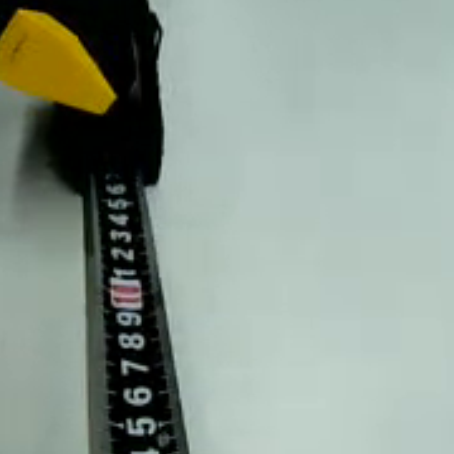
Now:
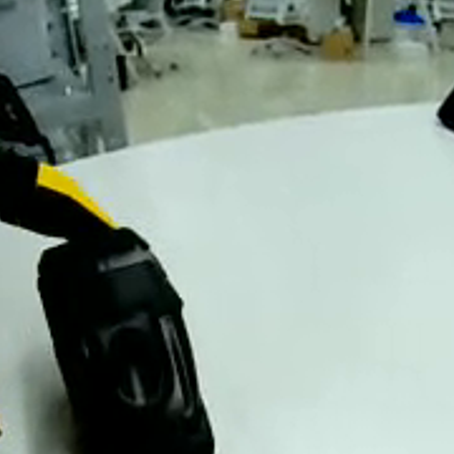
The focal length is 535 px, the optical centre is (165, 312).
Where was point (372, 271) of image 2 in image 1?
[369, 77]
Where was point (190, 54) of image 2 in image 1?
out of view
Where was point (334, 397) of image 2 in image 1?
[300, 152]
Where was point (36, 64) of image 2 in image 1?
out of view
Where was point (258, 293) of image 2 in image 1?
[257, 73]
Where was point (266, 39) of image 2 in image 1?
out of view
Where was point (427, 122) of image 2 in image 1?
out of view
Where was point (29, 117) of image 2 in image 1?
out of view
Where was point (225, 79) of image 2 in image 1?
out of view
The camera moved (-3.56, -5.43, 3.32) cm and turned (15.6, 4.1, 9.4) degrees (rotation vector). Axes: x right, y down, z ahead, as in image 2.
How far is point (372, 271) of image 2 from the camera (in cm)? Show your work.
In image 1: (369, 77)
Lens distortion: too large to triangulate
Estimated depth: about 29.8 cm
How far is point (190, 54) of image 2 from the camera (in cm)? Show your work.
In image 1: out of view, so can't triangulate
Estimated depth: about 400.6 cm
